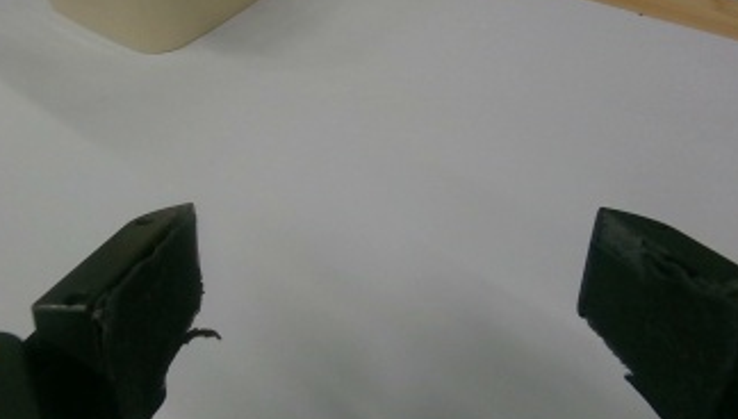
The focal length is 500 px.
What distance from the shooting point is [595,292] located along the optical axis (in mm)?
91

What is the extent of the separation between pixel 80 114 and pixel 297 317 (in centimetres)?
18.9

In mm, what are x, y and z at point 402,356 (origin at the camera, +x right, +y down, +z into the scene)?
(12, 57, 191)

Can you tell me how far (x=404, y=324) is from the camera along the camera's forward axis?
200mm

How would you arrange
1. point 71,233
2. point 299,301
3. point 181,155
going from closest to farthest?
point 299,301
point 71,233
point 181,155

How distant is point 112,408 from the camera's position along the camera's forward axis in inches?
2.57

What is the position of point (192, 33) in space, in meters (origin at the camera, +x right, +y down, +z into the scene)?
(-0.117, -0.117, 0.320)

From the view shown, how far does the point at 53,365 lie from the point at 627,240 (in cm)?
8.7

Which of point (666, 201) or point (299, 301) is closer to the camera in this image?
point (299, 301)

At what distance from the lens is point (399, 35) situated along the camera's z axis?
32.7 centimetres

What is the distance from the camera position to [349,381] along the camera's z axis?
0.18 metres

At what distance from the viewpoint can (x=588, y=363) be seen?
190mm

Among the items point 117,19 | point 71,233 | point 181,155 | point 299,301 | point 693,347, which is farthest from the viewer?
point 117,19

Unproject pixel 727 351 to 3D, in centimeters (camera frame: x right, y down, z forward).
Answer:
(4.6, 1.8, 6.6)

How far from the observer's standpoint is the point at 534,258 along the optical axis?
8.63 inches

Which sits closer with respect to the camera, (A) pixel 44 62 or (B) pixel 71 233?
(B) pixel 71 233

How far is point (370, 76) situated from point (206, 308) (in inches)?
6.70

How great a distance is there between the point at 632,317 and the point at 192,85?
27.8 centimetres

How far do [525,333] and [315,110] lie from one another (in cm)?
16.3

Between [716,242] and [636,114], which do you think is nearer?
[716,242]

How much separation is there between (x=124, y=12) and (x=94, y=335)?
0.961 ft

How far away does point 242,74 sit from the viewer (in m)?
0.30

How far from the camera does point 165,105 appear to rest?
28.5 cm
